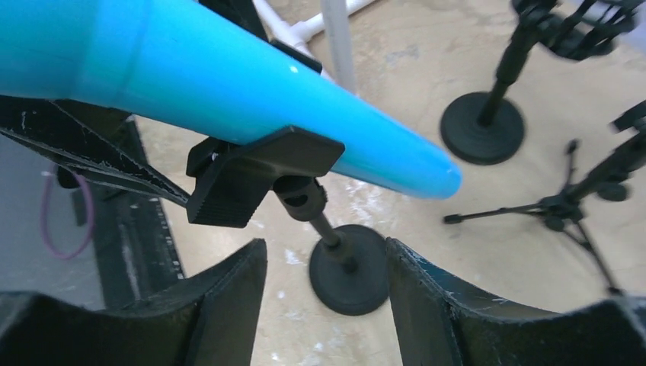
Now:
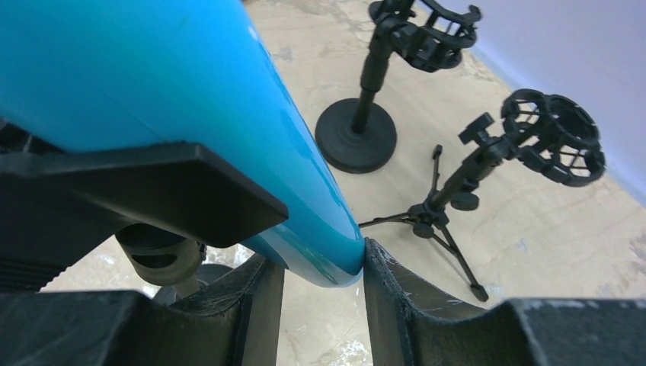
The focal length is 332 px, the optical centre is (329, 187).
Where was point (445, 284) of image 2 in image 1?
[574, 284]
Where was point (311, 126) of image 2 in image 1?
[436, 120]
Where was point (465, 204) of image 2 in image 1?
[613, 194]
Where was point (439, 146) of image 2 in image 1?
[575, 141]
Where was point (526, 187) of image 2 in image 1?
out of view
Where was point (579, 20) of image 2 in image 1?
out of view
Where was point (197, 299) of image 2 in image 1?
on the gripper
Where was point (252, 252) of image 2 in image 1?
[377, 230]
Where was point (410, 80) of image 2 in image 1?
[545, 73]
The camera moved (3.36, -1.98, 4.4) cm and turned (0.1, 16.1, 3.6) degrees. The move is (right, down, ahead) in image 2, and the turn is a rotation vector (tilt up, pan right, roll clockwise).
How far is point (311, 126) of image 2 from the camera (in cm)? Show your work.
In image 1: (436, 120)
Lens distortion: small
Without the rotation = (436, 120) rotated by (-0.1, -16.1, -3.6) degrees = (335, 120)
Parallax in x = 335 − 311 = 24 px
Pixels from centre = 335 − 329 = 6 px
Depth = (focal length × move right − pixels from centre × move ahead) / parallax = (332 × 3.36 − 6 × 4.4) / 24 = (1115.52 − 26.4) / 24 = 1089.12 / 24 = 45.4 cm
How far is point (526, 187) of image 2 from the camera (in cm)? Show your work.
In image 1: out of view, so can't triangulate
Estimated depth ≈ 44.0 cm
